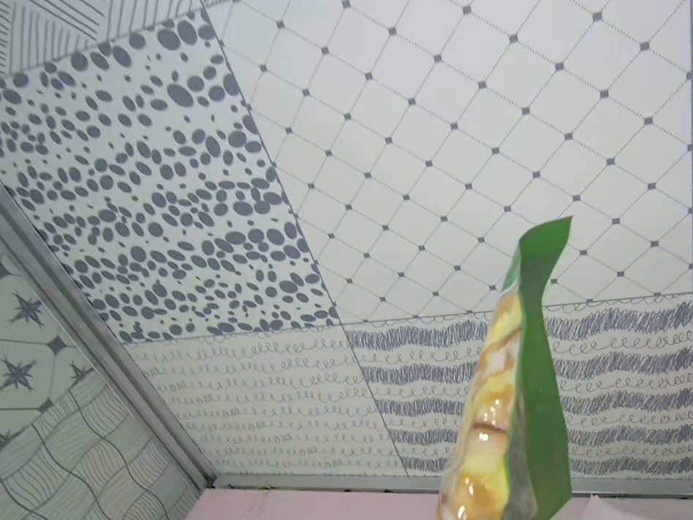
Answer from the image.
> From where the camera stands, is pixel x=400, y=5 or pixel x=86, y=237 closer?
pixel x=400, y=5
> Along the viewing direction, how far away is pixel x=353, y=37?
~18.4 inches
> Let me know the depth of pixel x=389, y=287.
~22.9 inches
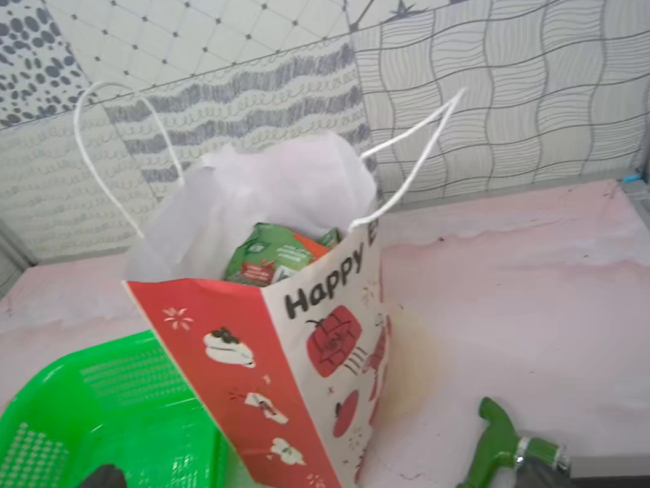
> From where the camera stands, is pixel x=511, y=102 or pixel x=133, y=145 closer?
pixel x=511, y=102
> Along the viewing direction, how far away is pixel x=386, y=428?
~17.1 inches
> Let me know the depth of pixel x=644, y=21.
~20.3 inches
